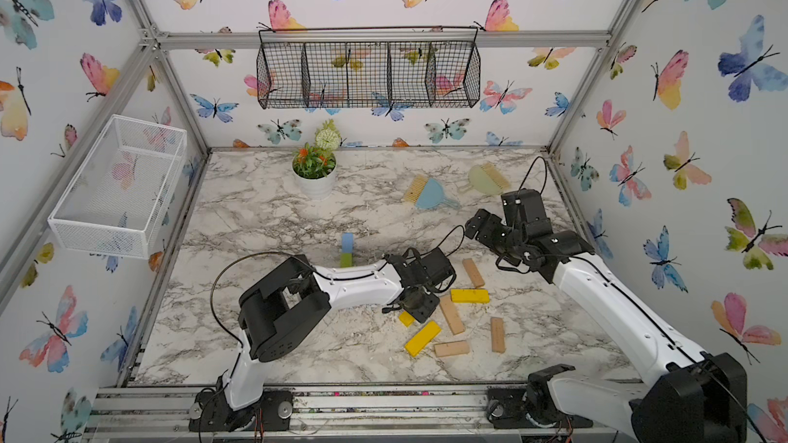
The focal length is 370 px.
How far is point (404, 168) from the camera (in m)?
1.19
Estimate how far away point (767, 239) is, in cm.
60.0
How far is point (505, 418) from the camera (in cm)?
73.8
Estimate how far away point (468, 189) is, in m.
1.13
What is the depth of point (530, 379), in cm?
69.7
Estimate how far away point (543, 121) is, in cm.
117.7
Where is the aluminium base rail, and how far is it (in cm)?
(336, 407), 76.2 cm
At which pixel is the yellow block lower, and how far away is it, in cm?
(422, 338), 84.4 cm
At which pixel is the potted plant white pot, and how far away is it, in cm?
(314, 166), 97.9 cm
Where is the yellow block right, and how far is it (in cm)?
(458, 294), 91.0 cm
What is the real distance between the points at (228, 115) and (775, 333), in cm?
131.7
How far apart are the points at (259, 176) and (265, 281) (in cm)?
69.1
